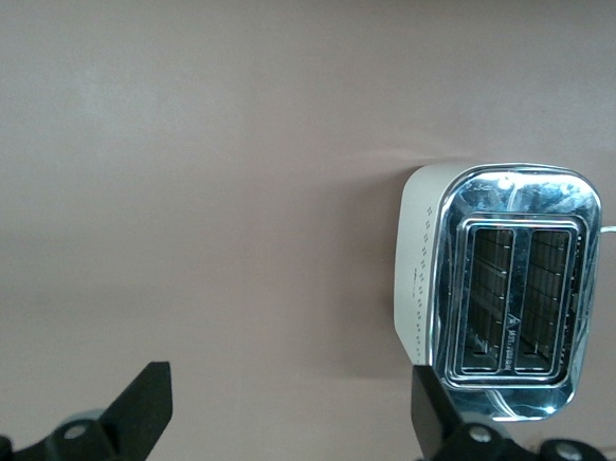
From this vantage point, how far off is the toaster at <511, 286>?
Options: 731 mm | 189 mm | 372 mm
372 mm
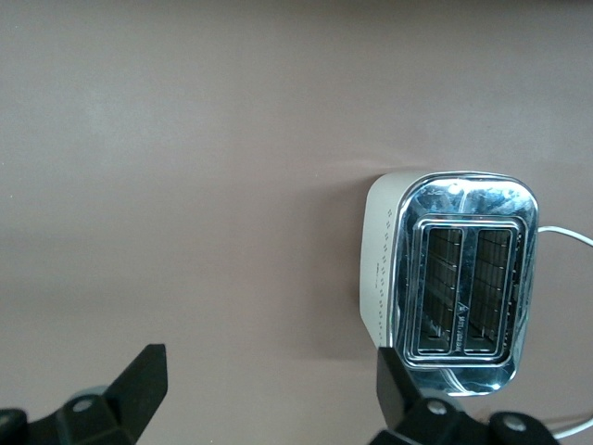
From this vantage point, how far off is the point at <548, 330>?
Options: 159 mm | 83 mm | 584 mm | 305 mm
584 mm
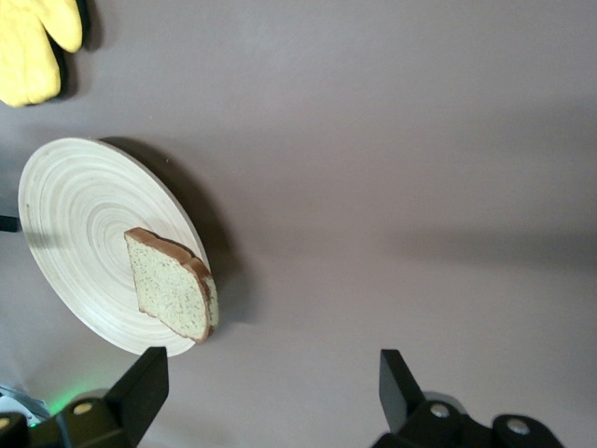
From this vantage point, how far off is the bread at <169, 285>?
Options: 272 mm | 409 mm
409 mm
